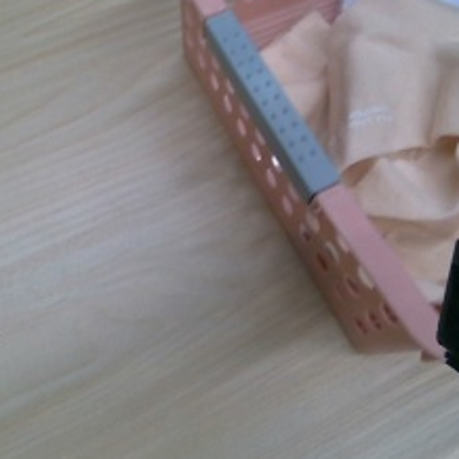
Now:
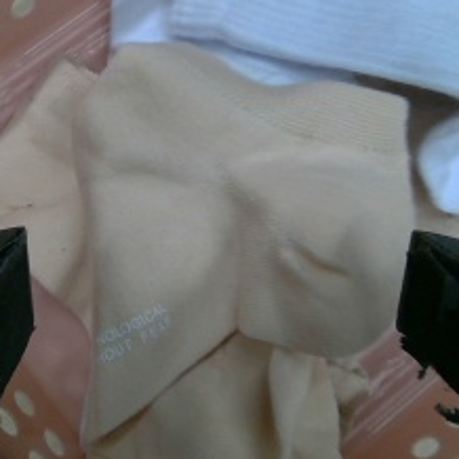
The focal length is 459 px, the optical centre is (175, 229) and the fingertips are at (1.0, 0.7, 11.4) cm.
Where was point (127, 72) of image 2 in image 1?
out of view
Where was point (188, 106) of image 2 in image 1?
[416, 9]
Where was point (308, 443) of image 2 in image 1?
out of view
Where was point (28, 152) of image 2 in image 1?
[281, 61]
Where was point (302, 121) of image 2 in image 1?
out of view
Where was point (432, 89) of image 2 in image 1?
out of view
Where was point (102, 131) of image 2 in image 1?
[361, 19]
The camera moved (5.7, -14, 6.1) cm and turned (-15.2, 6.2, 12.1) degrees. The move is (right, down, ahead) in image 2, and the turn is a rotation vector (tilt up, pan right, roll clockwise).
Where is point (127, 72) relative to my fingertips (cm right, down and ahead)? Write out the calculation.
Same point in image 1: out of view, so can't triangulate
Estimated depth ≈ 12.3 cm
Right of the camera = (x - centre x) * depth / focal length = (127 - 175) * 12.3 / 459 = -1.3 cm
Down from the camera = (y - centre y) * depth / focal length = (72 - 229) * 12.3 / 459 = -4.2 cm
From the fingertips = (right, down, depth) - fingertips = (-1.3, -4.2, 12.3) - (1.0, 0.7, 11.4) = (-2.3, -4.9, 0.9) cm
If I closed now, would that point be between the fingertips? no
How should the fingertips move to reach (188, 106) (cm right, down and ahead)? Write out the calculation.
Same point in image 1: (416, 9)
Lens distortion: small
Without the rotation = (416, 9) rotated by (15.2, -6.2, -12.1) degrees = (325, -201)
Disparity in y = -201 - 106 = -307 px
Pixels from centre = -201 - 229 = -430 px
Depth = (focal length * move down - pixels from centre * move ahead) / disparity = (459 * (-14) - (-430) * 6.1) / (-307) = (-6426 - (-2623)) / (-307) = -3803 / (-307) = 12.4 cm
Right of the camera = (x - centre x) * depth / focal length = (188 - 175) * 12.4 / 459 = 0.4 cm
Down from the camera = (y - centre y) * depth / focal length = (106 - 229) * 12.4 / 459 = -3.3 cm
From the fingertips = (right, down, depth) - fingertips = (0.4, -3.3, 12.4) - (1.0, 0.7, 11.4) = (-0.6, -4.0, 1.0) cm
If I closed now, would that point be between the fingertips? no
